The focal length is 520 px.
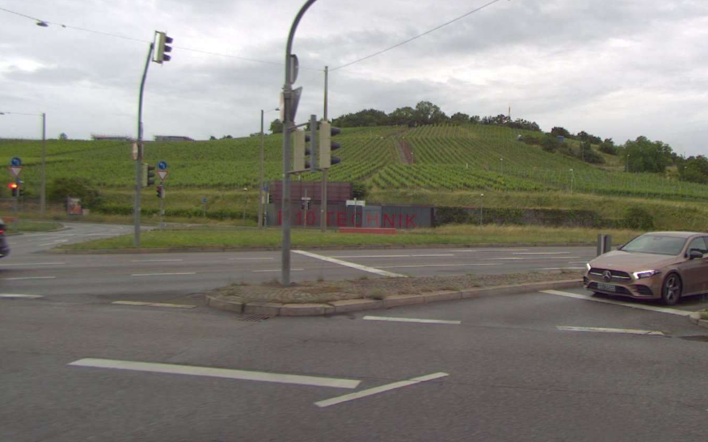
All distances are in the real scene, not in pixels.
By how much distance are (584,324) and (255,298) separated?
5258 mm

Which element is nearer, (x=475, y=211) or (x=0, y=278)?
(x=0, y=278)

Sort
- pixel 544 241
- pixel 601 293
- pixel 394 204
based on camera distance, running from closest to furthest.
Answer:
pixel 601 293 → pixel 544 241 → pixel 394 204

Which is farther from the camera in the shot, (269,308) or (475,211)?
(475,211)

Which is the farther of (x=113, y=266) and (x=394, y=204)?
(x=394, y=204)

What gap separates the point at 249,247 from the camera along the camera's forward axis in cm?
2123

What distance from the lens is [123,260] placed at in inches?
621

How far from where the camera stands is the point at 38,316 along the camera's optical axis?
7679mm

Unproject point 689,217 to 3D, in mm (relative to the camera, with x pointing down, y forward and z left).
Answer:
(-390, 60316, -41323)

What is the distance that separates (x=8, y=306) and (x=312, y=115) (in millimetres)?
5590

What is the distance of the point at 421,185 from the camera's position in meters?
69.1

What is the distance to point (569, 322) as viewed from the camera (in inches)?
301

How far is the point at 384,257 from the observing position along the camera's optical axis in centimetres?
1757

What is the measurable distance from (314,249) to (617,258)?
1229 cm

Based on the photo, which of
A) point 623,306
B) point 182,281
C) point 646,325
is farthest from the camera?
point 182,281

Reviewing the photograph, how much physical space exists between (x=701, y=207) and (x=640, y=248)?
219ft

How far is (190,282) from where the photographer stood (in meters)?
11.6

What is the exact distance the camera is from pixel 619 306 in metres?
9.17

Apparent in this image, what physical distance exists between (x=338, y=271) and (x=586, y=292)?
617 cm

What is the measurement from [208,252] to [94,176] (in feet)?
236

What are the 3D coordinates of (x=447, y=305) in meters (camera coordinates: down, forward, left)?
(1.45, 9.16, -1.68)

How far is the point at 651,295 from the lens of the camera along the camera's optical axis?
10121 millimetres

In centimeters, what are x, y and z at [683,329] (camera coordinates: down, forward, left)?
(157, 734, -494)
